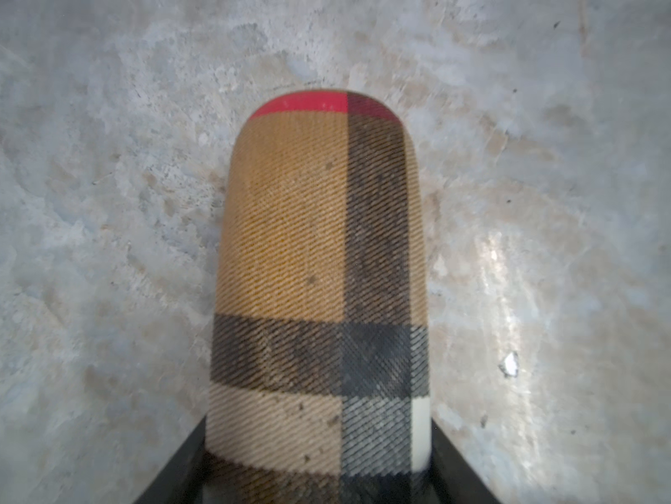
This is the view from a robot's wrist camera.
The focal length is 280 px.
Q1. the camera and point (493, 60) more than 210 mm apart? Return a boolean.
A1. false

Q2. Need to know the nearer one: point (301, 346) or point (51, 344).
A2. point (301, 346)

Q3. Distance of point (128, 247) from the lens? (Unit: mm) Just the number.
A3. 128

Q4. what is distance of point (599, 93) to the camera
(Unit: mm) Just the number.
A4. 132

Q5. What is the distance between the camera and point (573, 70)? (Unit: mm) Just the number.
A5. 135

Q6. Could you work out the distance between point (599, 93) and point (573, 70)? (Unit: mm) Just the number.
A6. 14

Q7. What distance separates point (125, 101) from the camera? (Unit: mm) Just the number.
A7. 140

